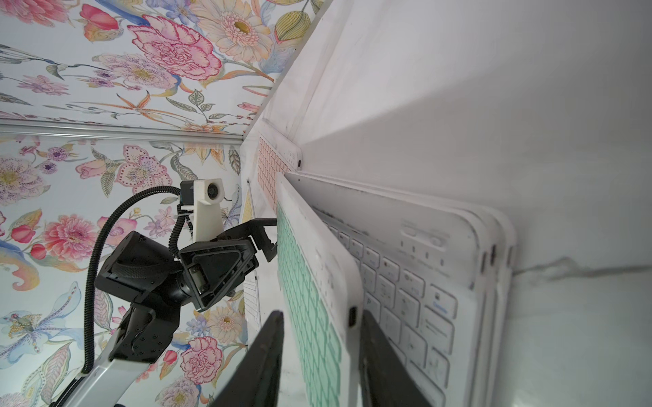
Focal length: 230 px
To line the gripper up with the mint keyboard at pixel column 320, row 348, it should move 0 millimetres right and 28 millimetres down.
Along the gripper's pointing direction, the mint keyboard lies ahead of the fingertips by 8 millimetres.
